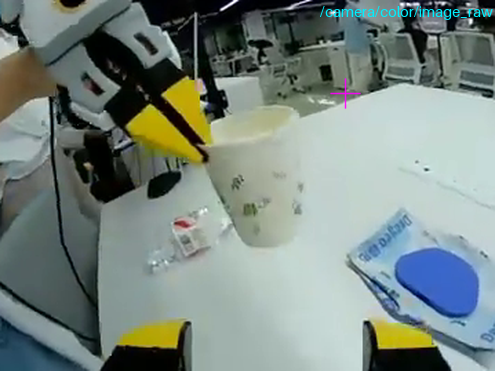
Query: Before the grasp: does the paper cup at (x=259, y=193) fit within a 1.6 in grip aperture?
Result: nope
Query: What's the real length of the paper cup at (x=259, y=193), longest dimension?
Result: approx. 3.6 in
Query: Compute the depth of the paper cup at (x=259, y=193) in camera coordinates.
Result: approx. 6.6 in
